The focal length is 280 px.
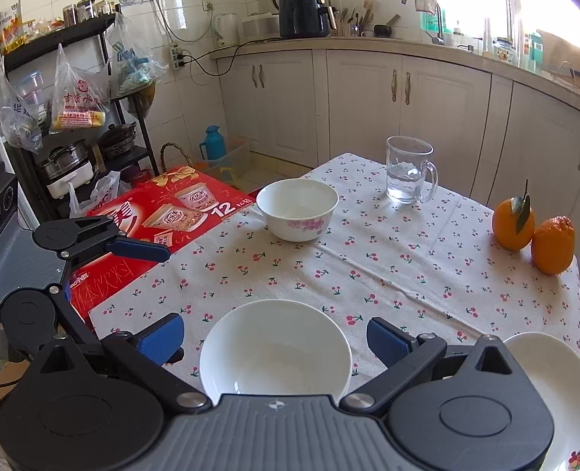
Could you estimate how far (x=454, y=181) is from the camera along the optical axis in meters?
1.059

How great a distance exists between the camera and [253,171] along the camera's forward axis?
1839 mm

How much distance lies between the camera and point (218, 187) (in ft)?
1.945

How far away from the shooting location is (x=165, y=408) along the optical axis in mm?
51

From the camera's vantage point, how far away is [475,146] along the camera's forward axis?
0.914m

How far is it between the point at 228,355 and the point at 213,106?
6.135 ft

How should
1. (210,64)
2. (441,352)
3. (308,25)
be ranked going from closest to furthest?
(441,352), (308,25), (210,64)

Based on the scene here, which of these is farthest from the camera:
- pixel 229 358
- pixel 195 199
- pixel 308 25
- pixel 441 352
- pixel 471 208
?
pixel 308 25

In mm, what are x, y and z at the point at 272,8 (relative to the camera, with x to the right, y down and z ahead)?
(-92, -1547, 1472)

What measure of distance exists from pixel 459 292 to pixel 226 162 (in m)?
1.521

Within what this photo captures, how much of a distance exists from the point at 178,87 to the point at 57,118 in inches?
34.43

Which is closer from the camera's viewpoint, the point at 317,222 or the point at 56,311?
the point at 56,311

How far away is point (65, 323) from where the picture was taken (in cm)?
13.0

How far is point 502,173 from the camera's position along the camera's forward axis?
87.9 cm

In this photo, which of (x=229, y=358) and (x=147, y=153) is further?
(x=147, y=153)

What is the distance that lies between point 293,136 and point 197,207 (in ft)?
3.821

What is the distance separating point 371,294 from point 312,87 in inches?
49.99

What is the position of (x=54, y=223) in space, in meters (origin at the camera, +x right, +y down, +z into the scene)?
(-0.206, -0.014, 0.187)

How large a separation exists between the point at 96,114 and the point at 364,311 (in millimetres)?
1221

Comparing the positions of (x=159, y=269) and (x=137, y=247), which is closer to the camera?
(x=137, y=247)

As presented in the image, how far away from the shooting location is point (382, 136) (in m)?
1.199

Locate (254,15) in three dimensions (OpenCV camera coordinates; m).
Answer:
(-0.184, -1.294, 1.290)

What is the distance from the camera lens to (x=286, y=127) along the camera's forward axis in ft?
5.105
